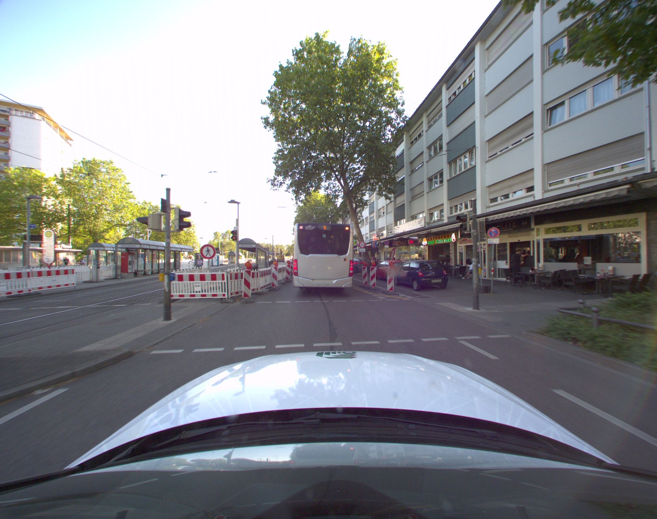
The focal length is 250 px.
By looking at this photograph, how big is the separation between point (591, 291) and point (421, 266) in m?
6.51

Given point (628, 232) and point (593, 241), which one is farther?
point (593, 241)

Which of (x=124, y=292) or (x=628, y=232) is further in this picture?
(x=124, y=292)

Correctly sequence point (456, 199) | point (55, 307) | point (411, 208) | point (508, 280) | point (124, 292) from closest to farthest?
point (55, 307) < point (124, 292) < point (508, 280) < point (456, 199) < point (411, 208)

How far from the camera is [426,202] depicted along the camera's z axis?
2237cm

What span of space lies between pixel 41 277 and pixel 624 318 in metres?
19.2

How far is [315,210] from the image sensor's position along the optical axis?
56745mm

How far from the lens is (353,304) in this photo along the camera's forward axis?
8325 mm

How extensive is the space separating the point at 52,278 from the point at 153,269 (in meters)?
11.8

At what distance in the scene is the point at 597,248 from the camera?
1489 centimetres

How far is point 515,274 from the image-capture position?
1282 centimetres

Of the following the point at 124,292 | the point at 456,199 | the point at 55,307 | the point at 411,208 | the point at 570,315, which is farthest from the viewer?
the point at 411,208

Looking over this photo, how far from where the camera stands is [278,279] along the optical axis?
12785 mm

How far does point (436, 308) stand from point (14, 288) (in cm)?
1617

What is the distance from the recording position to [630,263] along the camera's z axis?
9047 mm

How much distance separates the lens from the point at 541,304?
790 centimetres

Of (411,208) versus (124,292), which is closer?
(124,292)

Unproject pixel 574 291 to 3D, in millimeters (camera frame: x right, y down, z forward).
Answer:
(9590, 1313, 9756)

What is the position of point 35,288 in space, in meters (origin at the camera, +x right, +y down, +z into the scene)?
(-13.00, 1.33, 10.76)

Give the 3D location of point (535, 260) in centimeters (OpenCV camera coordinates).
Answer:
(991, 11, 1204)

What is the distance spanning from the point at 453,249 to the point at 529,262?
21.3 feet

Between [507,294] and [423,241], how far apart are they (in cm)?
1316

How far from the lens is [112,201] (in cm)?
4060
